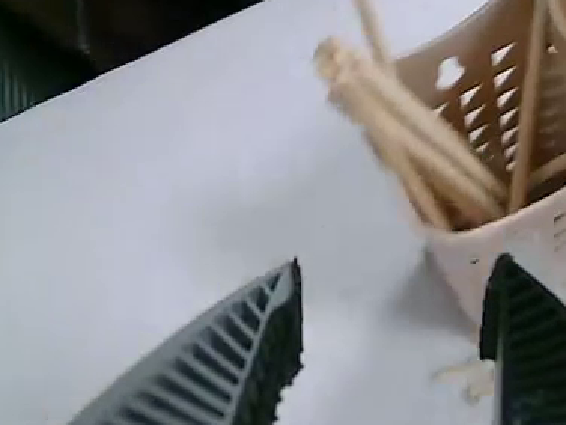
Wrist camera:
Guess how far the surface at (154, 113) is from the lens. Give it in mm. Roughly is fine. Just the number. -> 495
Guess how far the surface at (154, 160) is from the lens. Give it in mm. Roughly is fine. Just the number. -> 476
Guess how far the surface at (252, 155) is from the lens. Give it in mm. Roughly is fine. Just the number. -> 447
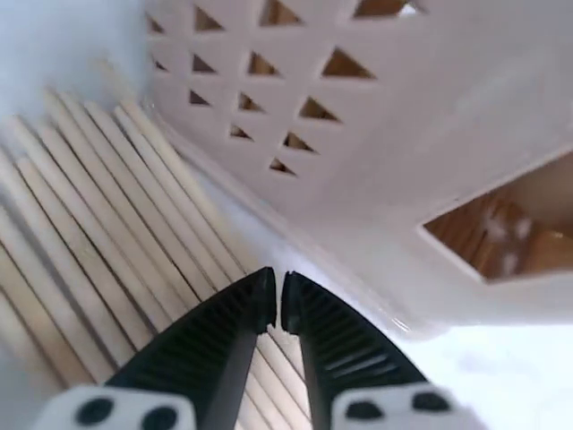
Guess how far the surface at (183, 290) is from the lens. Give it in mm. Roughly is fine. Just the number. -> 137
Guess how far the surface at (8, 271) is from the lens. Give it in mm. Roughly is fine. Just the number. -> 124
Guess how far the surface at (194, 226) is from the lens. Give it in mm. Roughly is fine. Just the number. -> 145
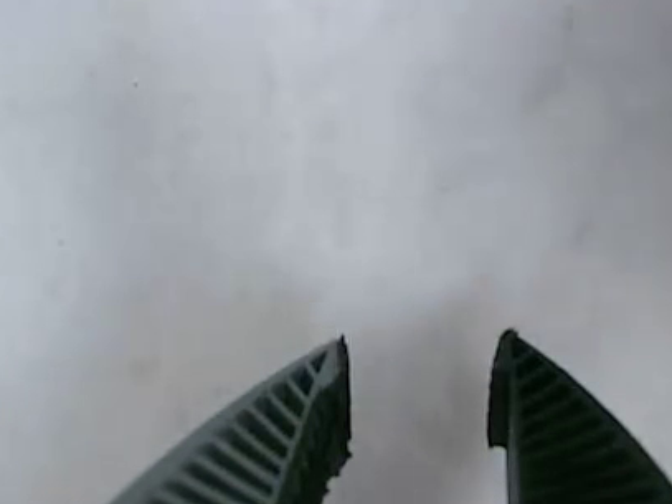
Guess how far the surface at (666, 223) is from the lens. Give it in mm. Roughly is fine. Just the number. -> 148
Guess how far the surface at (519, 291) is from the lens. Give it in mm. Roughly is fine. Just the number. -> 156
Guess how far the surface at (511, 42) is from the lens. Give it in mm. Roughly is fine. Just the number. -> 166
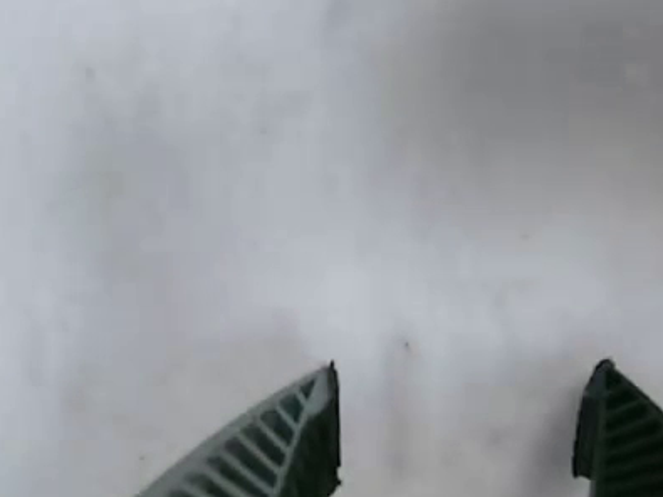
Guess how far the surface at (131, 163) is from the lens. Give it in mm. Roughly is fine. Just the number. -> 187
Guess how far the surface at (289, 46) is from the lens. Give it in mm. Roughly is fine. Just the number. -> 174
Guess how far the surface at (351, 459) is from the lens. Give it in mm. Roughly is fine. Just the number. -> 158
